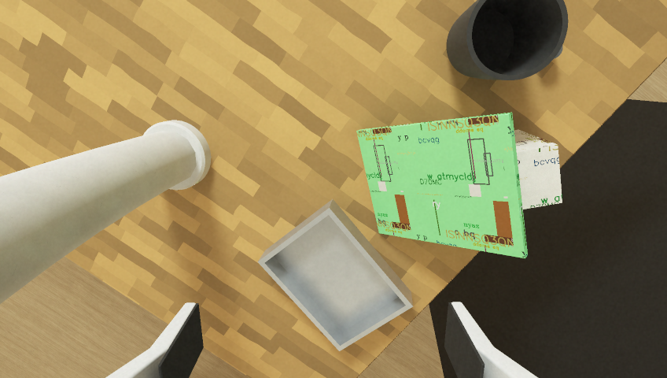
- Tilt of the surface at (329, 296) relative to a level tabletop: 0°
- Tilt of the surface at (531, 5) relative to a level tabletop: 89°
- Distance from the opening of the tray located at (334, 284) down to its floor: 2.8 cm
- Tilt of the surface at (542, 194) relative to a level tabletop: 0°
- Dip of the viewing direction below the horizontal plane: 72°
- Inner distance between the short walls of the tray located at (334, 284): 15.7 cm
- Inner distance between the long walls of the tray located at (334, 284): 11.1 cm
